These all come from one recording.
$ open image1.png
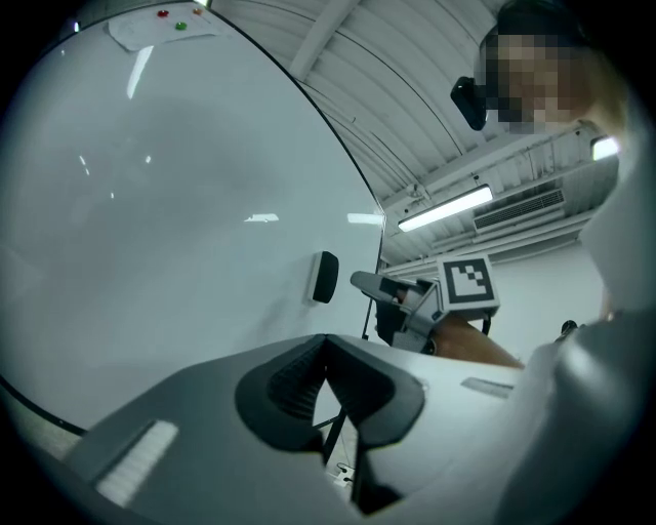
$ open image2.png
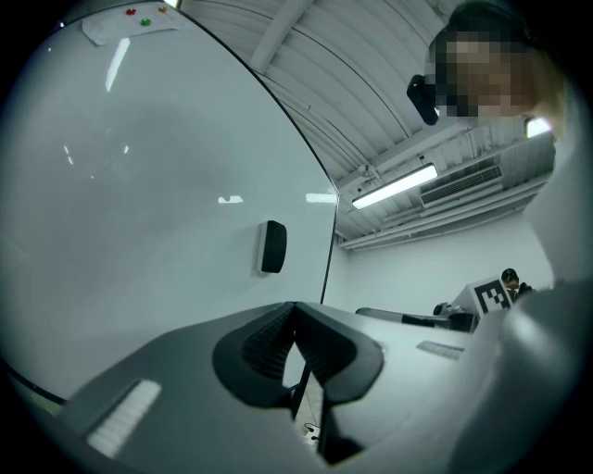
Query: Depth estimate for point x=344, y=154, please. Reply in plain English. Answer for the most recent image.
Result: In camera coordinates, point x=344, y=154 has a depth of 158.9 centimetres.
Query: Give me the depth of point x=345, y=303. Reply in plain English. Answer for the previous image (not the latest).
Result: Point x=345, y=303 is at a depth of 42.9 centimetres.
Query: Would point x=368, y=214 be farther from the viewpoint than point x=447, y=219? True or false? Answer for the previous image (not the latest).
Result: False
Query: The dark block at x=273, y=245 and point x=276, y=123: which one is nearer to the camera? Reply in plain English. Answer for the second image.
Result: Of the dark block at x=273, y=245 and point x=276, y=123, nearest the camera position is the dark block at x=273, y=245.
